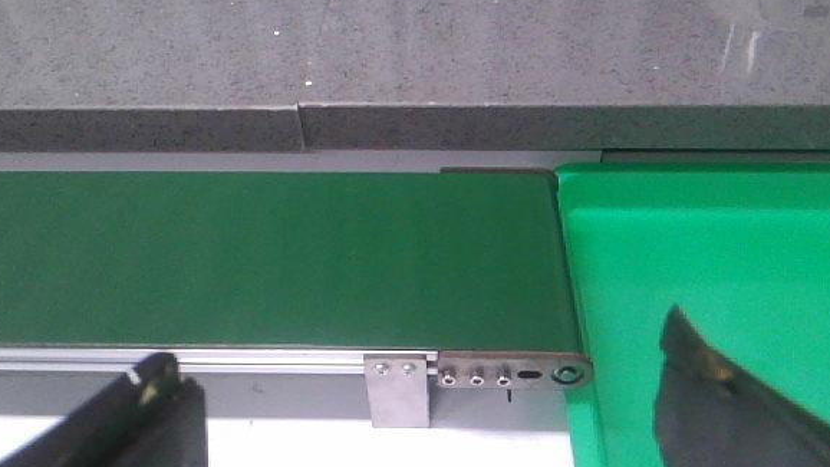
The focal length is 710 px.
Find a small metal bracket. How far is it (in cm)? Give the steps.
Pixel: (397, 377)
Endpoints: (368, 390), (427, 390)
Apparent span = 427 − 368 = 59 px
Physical span ≈ 3.3 cm
Depth = focal length × physical span / apparent span = 710 × 3.3 / 59 = 39.7 cm
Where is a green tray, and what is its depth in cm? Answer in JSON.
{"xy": [761, 249], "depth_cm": 51.5}
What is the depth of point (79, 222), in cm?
45.5
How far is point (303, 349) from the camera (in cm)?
37.7
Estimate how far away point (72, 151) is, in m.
0.54
